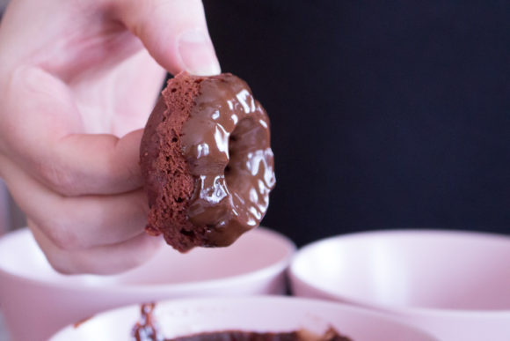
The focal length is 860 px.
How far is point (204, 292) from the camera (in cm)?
31.1
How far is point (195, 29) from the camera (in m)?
0.272
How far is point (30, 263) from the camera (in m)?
0.365
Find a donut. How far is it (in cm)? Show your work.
Position in the image: (207, 161)
Endpoints: (200, 246), (212, 77)
Size in the image = sqrt((212 - 200)**2 + (246 - 77)**2) = 169 px
Actual size ~ 5.0 cm
Distance from the camera = focal length * actual size / size in the image = 860 * 5.0 / 169 = 25.4 cm
